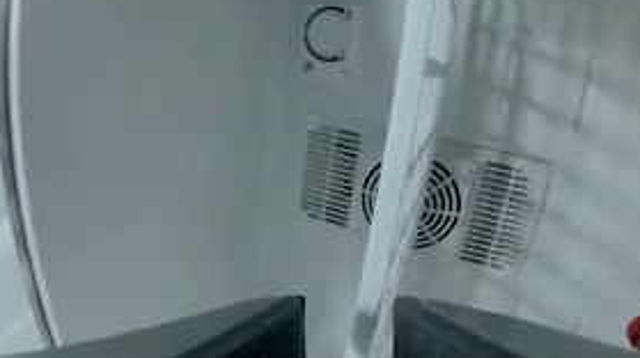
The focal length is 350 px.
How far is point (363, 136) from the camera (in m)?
0.275
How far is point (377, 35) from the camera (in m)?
0.260
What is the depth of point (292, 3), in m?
0.278
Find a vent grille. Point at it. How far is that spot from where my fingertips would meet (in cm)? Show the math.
Where the fingertips would meet: at (326, 291), depth ≈ 10.7 cm
Vent grille: at (331, 164), depth ≈ 28.8 cm
Ahead = object depth - fingertip depth = 28.8 - 10.7 = 18.1 cm
Right of the fingertips ≈ -0.7 cm
Down from the fingertips ≈ -2.3 cm
Distance = sqrt(ahead^2 + right^2 + down^2) = sqrt(18.1^2 + (-0.7)^2 + (-2.3)^2) = 18.3 cm
